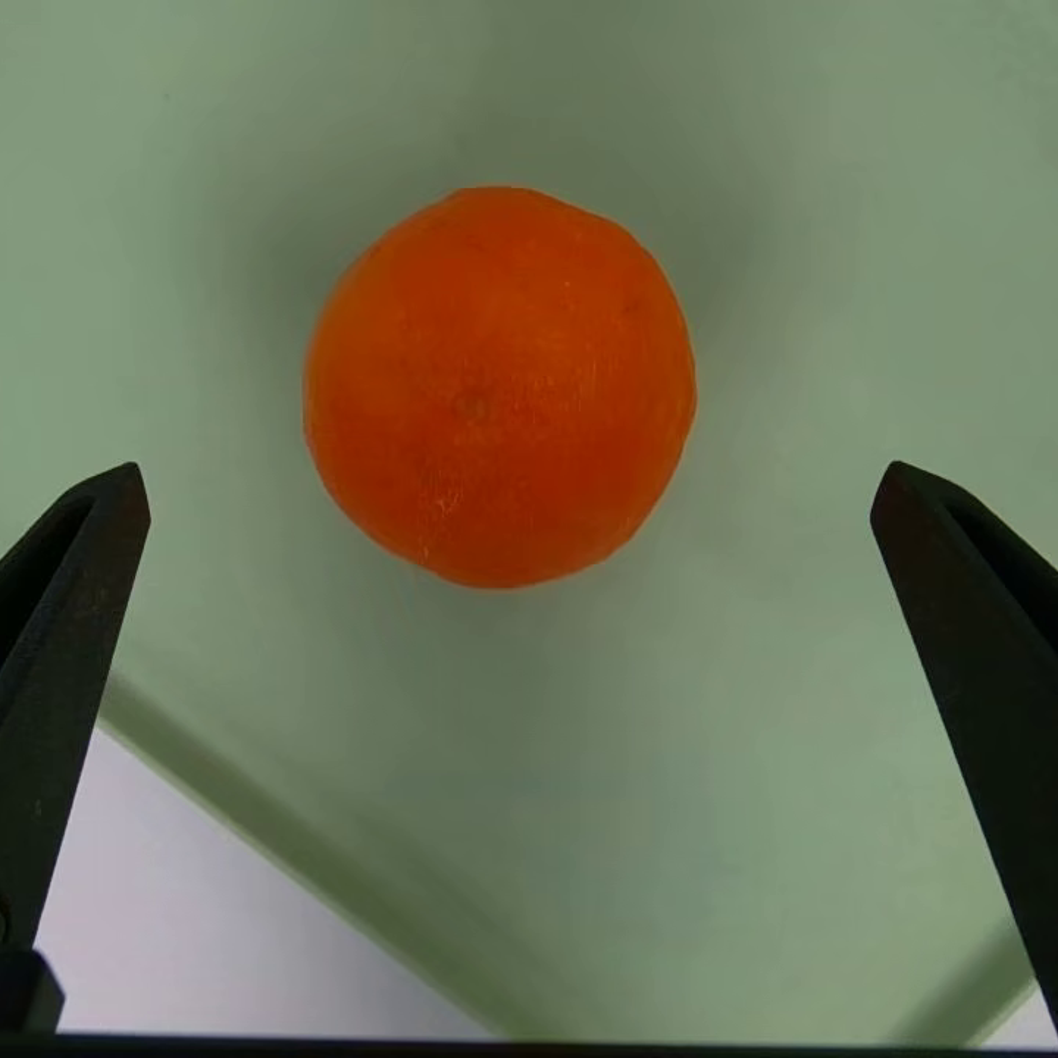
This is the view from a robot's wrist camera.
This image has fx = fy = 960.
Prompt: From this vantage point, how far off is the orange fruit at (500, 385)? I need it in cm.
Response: 15.3 centimeters

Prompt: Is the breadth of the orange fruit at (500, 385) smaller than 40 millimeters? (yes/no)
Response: No

